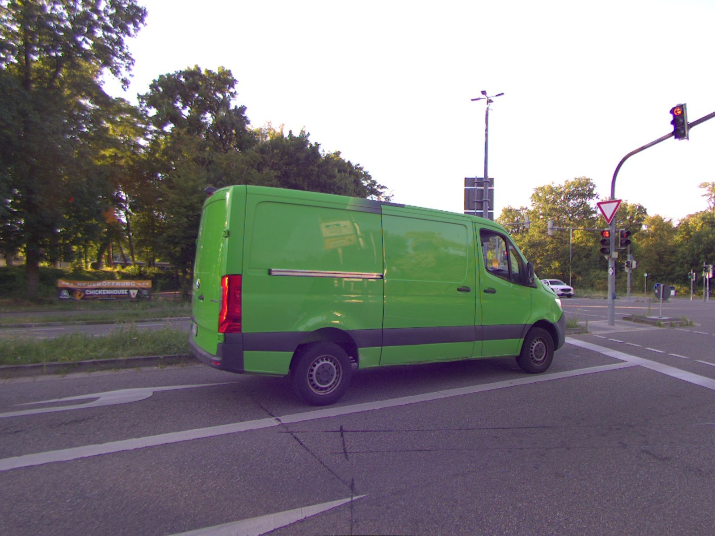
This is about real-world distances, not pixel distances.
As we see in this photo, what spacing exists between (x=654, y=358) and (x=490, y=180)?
2627 centimetres

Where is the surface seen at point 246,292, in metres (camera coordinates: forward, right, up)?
(4.51, -1.12, -0.24)

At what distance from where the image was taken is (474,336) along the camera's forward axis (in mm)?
5995

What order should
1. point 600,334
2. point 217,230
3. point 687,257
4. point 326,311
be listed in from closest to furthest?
point 217,230 < point 326,311 < point 600,334 < point 687,257

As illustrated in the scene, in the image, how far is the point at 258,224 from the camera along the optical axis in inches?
185

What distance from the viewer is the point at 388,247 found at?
5.42m

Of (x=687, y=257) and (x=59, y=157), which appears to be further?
(x=687, y=257)

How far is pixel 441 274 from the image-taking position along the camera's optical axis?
5825mm

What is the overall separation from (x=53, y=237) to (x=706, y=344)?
24.2 m

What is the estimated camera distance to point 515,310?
6.49m

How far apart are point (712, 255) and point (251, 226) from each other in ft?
228

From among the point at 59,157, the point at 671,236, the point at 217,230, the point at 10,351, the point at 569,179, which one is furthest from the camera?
the point at 569,179

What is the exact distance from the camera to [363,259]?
525 centimetres

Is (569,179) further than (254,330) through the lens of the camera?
Yes

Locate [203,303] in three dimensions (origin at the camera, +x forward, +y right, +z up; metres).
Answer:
(4.69, -1.62, -0.37)

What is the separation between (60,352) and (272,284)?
157 inches

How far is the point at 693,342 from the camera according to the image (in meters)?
9.73

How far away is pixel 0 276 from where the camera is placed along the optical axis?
29.9m

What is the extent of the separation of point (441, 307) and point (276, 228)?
239 cm

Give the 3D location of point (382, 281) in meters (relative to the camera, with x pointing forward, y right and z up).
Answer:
(5.35, 0.30, -0.16)

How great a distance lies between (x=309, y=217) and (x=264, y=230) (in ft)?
1.77

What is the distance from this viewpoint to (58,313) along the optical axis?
49.5ft
